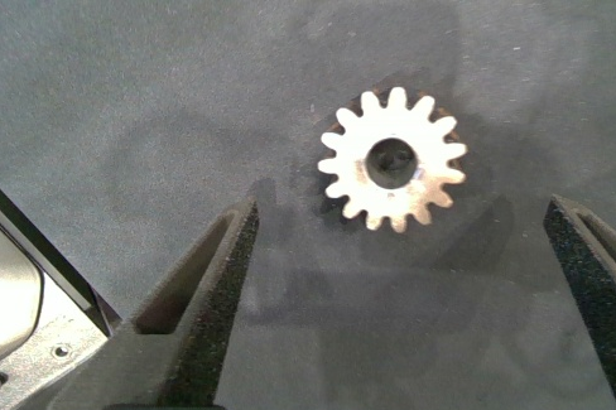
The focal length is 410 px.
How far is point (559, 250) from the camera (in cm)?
12.3
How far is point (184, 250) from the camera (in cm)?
16.0
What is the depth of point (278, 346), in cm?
17.4
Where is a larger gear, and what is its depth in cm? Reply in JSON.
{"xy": [390, 121], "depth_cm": 11.2}
